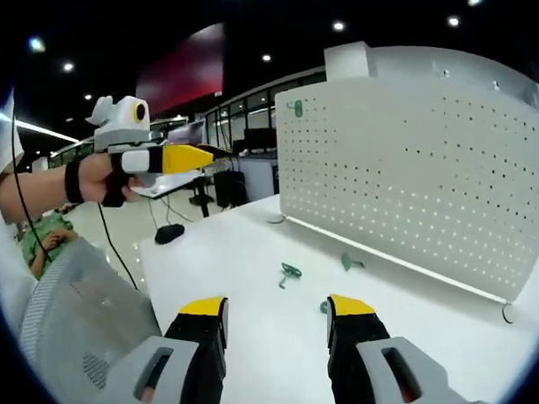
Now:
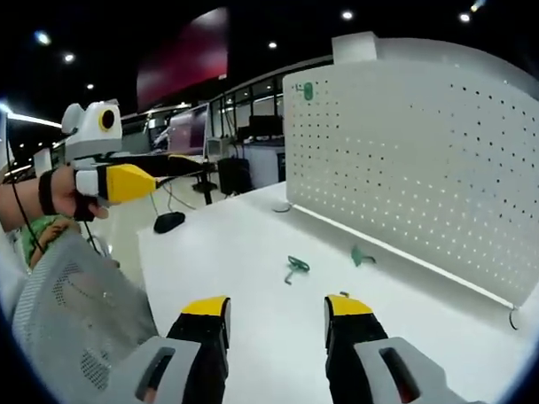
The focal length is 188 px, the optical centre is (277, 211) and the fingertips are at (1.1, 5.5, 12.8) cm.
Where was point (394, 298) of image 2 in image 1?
[381, 299]
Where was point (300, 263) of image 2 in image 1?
[293, 269]
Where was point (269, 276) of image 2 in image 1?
[264, 282]
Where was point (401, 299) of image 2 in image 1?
[388, 299]
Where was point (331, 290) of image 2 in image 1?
[328, 292]
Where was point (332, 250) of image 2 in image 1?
[323, 256]
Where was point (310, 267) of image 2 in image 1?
[301, 273]
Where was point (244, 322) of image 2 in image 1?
[241, 323]
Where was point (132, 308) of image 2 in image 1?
[134, 315]
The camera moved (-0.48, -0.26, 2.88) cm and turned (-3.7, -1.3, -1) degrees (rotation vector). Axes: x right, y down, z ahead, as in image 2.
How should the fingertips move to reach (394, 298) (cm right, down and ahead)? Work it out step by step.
Match in image 1: (381, 299)
Lens distortion: too large to triangulate
Depth ≈ 22.7 cm
Right of the camera ≈ 18.2 cm
Down from the camera ≈ 13.6 cm
From the fingertips = (right, down, depth) - fingertips = (18.2, 13.6, 22.7) - (1.1, 5.5, 12.8) = (17.1, 8.1, 9.9) cm
If I closed now, would that point be between the fingertips? no
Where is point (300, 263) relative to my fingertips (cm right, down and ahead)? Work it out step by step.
Match in image 1: (293, 269)
Lens distortion: small
With the camera's turn undone = (293, 269) rotated by (3.7, 1.3, 1) degrees = (296, 256)
Shift in y = 256 - 263 = -7 px, too small to triangulate
Depth ≈ 30.4 cm
Right of the camera ≈ 4.0 cm
Down from the camera ≈ 8.8 cm
From the fingertips = (right, down, depth) - fingertips = (4.0, 8.8, 30.4) - (1.1, 5.5, 12.8) = (2.9, 3.3, 17.6) cm
If I closed now, would that point be between the fingertips? no
